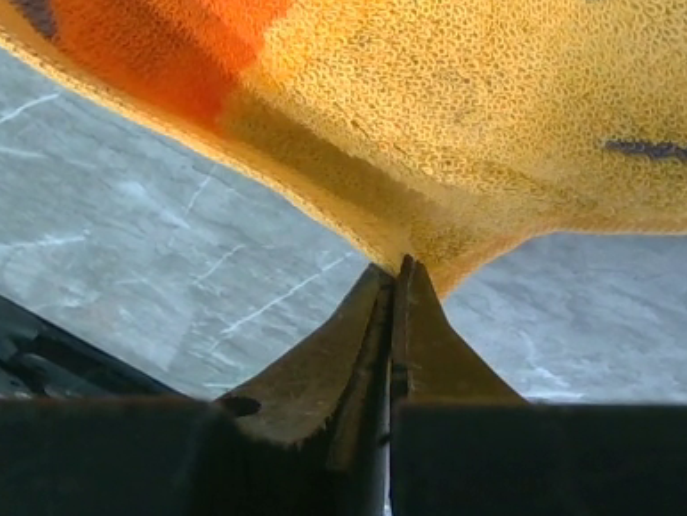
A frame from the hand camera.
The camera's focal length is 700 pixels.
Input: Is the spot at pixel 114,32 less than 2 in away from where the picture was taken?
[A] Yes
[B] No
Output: [B] No
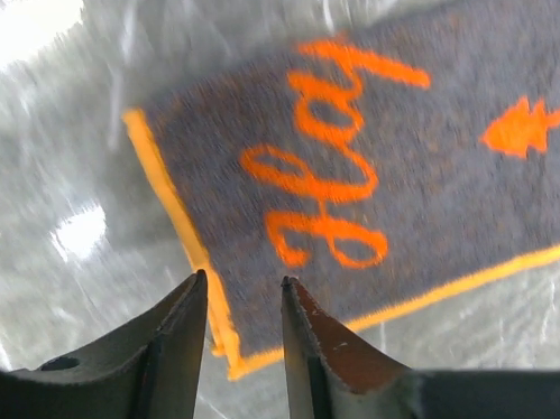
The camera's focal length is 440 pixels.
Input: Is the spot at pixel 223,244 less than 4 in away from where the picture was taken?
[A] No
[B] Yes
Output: [A] No
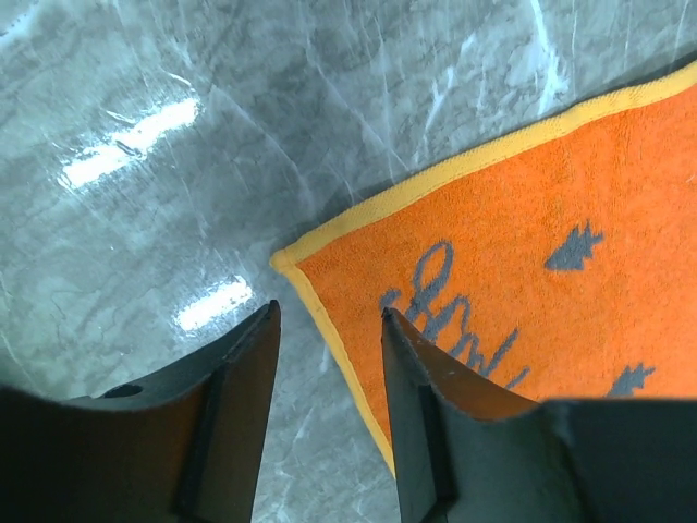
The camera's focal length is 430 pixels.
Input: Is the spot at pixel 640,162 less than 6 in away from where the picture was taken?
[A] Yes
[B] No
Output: [B] No
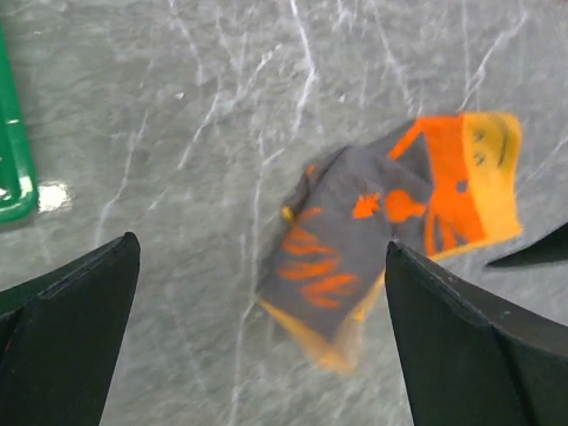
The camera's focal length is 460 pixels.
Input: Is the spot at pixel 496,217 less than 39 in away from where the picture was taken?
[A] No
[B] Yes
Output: [B] Yes
